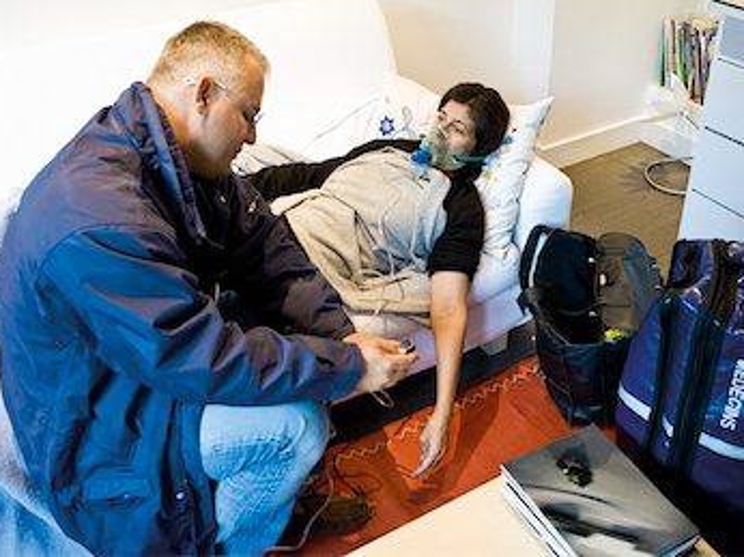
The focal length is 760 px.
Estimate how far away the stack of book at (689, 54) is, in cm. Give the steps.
Edges: (707, 15), (690, 100)
Physical size: about 32.1 cm
Size in pixels = sqrt((707 - 690)^2 + (100 - 15)^2) = 87 px
Distance = focal length * physical size / size in pixels = 760 * 32.1 / 87 = 280.4 cm
